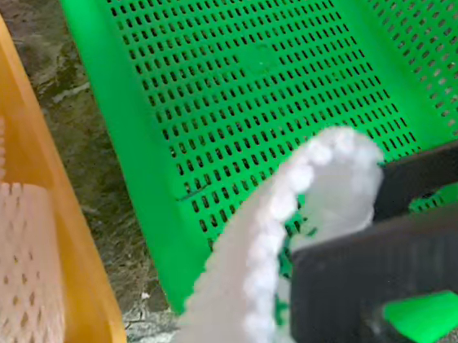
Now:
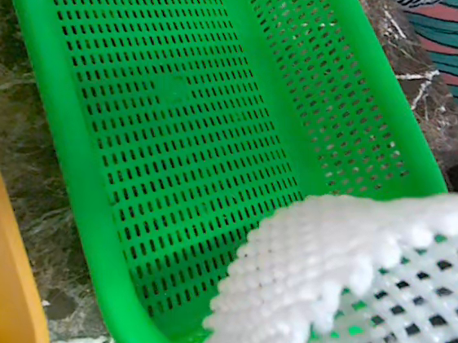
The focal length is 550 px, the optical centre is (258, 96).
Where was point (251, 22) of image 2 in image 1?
out of view
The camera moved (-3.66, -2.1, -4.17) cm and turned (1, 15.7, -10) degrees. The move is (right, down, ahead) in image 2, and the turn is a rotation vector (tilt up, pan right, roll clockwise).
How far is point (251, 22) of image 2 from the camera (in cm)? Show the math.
Match in image 1: out of view, so can't triangulate
Depth ≈ 49.5 cm
